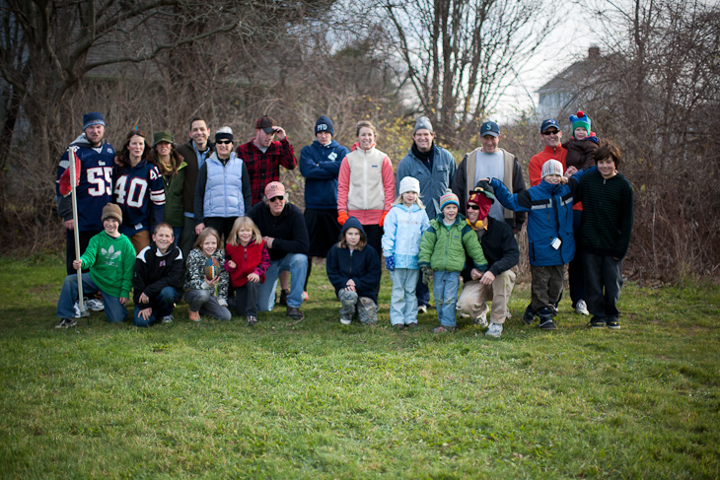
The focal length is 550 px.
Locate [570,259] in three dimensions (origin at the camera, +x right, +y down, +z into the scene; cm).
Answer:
(227, 21, 596)

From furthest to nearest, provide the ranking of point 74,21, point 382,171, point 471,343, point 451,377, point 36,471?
1. point 74,21
2. point 382,171
3. point 471,343
4. point 451,377
5. point 36,471

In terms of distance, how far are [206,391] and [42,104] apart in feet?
30.2

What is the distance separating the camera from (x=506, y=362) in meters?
4.77

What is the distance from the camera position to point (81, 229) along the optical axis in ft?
21.7

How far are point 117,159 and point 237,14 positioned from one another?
5.05 metres

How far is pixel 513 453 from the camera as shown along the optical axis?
3.24m

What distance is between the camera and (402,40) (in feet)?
58.5

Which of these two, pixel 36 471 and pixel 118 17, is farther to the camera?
pixel 118 17

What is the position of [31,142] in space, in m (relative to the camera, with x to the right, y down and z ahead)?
(-6.70, -1.99, 11.27)

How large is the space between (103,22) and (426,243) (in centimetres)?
871

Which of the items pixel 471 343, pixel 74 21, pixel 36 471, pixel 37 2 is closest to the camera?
pixel 36 471

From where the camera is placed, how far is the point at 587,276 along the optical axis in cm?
591

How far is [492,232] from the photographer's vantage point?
233 inches

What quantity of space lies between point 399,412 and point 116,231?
4173 millimetres

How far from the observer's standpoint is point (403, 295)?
20.0 ft

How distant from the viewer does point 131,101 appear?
11414 millimetres

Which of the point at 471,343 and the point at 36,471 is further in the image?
the point at 471,343

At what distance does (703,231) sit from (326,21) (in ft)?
26.0

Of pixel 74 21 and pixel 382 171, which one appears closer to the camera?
pixel 382 171

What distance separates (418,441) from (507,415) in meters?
0.69

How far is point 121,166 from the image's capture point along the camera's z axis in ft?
22.0

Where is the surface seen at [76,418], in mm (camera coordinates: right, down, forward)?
(-1889, 1189, 3684)
